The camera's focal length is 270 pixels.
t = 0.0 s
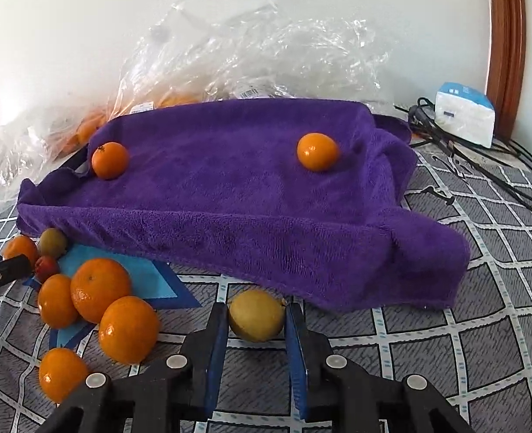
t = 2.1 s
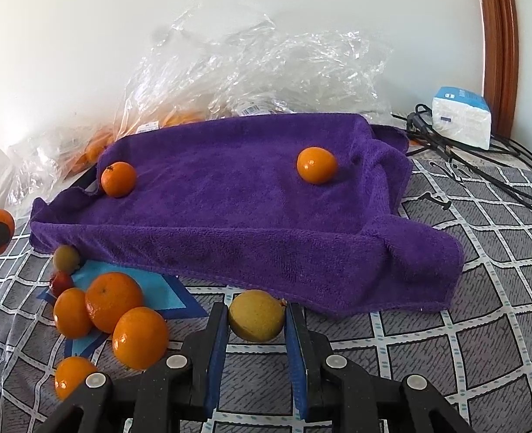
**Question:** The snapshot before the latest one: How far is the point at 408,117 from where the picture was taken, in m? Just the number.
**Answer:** 0.325

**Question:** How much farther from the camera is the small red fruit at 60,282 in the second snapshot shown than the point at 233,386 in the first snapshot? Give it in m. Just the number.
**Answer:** 0.062

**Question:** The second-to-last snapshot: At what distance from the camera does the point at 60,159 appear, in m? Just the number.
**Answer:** 0.358

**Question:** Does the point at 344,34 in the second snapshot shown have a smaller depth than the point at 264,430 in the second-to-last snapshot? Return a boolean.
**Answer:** False

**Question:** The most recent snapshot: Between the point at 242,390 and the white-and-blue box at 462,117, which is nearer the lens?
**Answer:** point at 242,390

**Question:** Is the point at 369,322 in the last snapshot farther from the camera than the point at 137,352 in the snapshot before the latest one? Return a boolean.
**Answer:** True

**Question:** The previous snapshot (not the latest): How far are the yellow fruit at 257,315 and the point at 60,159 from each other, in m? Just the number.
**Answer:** 0.458

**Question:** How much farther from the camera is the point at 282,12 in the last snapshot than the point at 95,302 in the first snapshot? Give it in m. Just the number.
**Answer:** 0.225

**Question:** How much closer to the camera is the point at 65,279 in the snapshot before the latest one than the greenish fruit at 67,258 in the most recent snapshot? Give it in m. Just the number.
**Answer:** 0.053

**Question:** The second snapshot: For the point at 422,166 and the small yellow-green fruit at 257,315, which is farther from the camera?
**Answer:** point at 422,166

